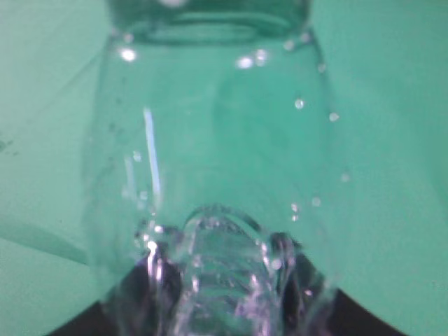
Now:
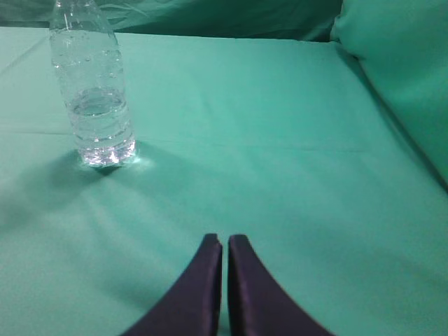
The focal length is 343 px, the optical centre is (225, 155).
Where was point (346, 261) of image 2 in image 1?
out of view
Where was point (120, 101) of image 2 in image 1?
out of view
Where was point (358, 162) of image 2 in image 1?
out of view
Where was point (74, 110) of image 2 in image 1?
out of view
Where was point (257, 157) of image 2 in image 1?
out of view
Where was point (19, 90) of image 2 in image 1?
[89, 140]
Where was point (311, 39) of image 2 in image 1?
out of view
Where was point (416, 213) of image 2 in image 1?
out of view
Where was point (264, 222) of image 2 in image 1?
out of view
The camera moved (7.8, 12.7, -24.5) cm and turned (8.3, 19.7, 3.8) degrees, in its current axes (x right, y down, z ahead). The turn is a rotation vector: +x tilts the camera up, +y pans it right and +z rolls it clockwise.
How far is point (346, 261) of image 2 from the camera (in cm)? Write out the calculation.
Same point in image 1: out of view, so can't triangulate
Depth ≈ 27.6 cm
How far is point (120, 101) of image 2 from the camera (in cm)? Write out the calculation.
Same point in image 1: out of view, so can't triangulate
Depth ≈ 33.3 cm
